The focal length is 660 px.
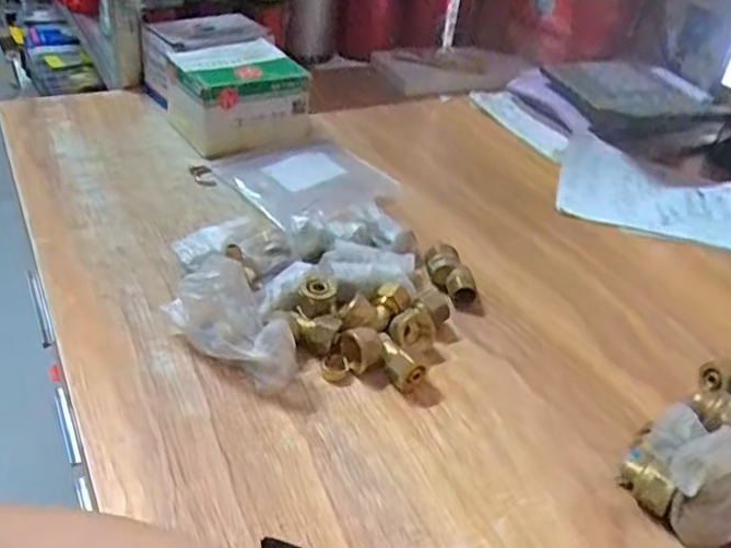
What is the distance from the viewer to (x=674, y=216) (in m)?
0.637

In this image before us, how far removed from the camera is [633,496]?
1.219 ft

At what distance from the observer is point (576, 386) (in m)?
0.446

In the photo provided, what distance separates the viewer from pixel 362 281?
467 mm

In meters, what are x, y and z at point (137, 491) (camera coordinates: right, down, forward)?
(-0.120, 0.114, 0.339)

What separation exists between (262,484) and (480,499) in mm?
117

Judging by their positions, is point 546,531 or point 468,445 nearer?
point 546,531

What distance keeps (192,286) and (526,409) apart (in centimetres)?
22.4

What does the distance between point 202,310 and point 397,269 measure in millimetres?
150

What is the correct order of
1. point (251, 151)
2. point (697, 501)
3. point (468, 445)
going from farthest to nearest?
point (251, 151), point (468, 445), point (697, 501)

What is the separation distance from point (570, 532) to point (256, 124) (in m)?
0.458

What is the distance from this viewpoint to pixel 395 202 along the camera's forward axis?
60.9 cm

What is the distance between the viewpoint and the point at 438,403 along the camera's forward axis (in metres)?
0.411

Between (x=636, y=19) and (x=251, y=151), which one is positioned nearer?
(x=251, y=151)

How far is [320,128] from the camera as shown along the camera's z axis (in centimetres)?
68.4

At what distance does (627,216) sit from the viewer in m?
0.650

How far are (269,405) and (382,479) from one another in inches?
3.16

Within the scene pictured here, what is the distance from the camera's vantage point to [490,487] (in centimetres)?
36.7

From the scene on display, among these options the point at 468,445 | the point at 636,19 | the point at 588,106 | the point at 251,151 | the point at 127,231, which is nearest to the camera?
the point at 468,445

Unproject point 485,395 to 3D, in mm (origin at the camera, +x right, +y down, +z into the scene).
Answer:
(76, 78, 426)

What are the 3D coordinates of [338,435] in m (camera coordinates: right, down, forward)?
(-0.016, 0.093, 0.382)

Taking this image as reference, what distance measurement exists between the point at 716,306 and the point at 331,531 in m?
0.349

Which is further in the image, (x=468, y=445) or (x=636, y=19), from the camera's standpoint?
(x=636, y=19)
